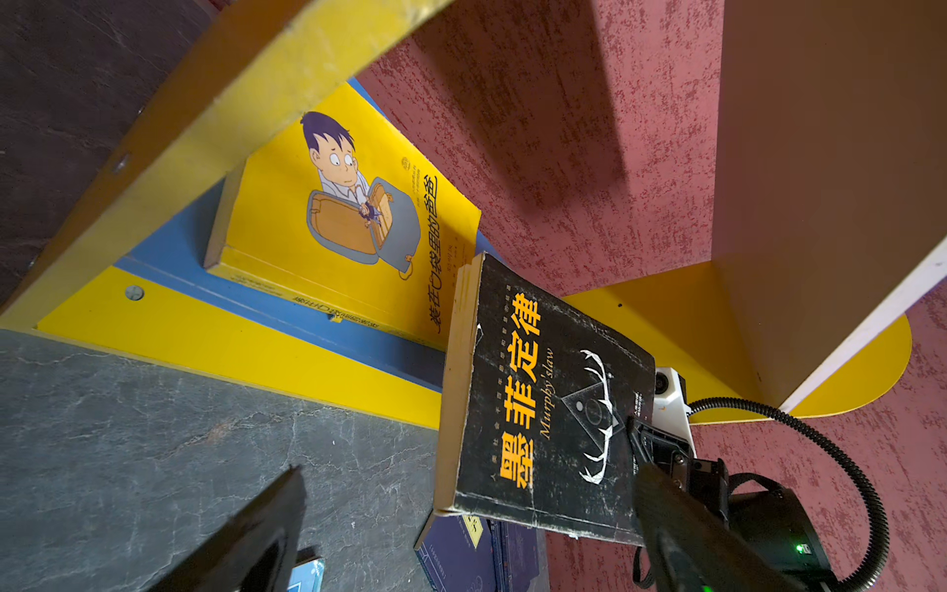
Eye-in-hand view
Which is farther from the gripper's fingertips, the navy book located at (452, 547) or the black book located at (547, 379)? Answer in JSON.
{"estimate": "navy book"}
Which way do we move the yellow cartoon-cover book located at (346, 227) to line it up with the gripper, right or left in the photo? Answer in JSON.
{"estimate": "right"}
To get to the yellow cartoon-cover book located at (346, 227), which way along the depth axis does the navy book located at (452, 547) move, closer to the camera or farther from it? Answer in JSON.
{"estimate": "closer"}
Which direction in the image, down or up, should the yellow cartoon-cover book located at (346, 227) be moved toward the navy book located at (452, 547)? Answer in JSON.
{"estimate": "down"}
